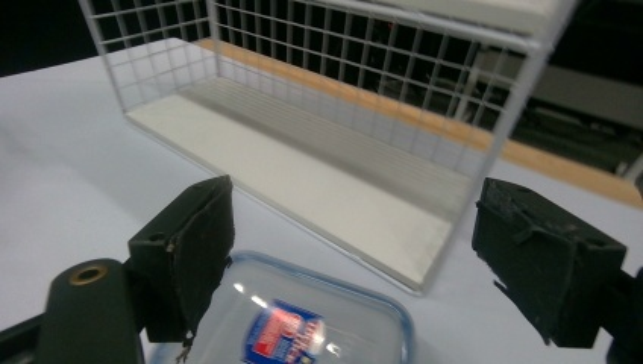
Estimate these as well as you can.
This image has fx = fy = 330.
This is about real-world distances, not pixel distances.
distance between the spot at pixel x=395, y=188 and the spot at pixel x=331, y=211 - 7.3 centimetres
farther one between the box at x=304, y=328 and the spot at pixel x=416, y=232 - the spot at pixel x=416, y=232
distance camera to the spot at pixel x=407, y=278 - 25.0 centimetres
